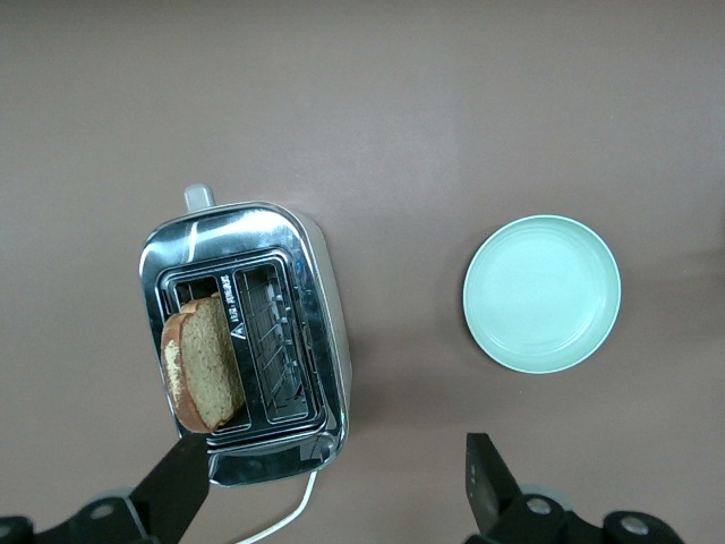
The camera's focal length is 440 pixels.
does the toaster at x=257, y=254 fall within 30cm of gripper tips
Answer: Yes.
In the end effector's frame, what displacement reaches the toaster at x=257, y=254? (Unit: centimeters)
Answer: 8.2 left, 6.3 up, 21.3 forward
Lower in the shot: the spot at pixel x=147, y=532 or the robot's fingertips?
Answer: The spot at pixel x=147, y=532.
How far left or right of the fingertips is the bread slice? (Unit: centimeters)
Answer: 12.3 left
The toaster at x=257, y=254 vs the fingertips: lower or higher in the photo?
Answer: Higher.
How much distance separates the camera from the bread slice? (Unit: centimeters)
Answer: 35.5
